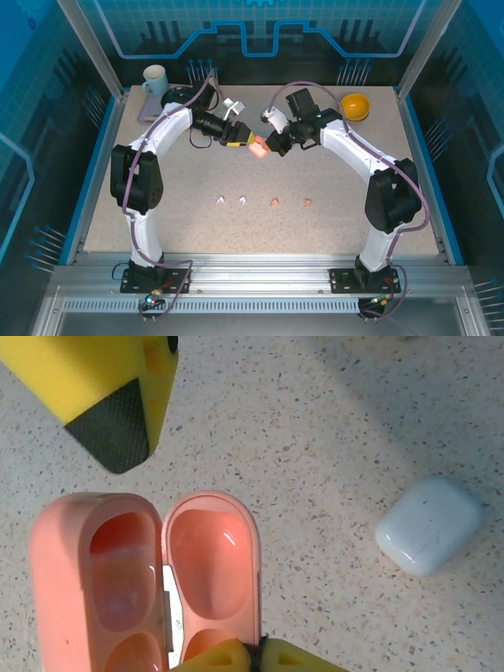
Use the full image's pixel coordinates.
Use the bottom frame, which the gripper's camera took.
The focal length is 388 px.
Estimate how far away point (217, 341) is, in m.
0.311
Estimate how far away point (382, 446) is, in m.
0.264
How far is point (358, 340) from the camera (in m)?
0.287
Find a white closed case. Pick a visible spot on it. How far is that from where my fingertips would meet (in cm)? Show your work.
Where the fingertips would meet: at (257, 661), depth ~ 9.3 cm
White closed case: at (427, 524), depth ~ 22.5 cm
Ahead = object depth - fingertip depth = 22.5 - 9.3 = 13.2 cm
Right of the fingertips ~ 10.1 cm
Down from the fingertips ~ -3.1 cm
Straight-line distance = sqrt(ahead**2 + right**2 + down**2) = sqrt(13.2**2 + 10.1**2 + (-3.1)**2) = 16.9 cm
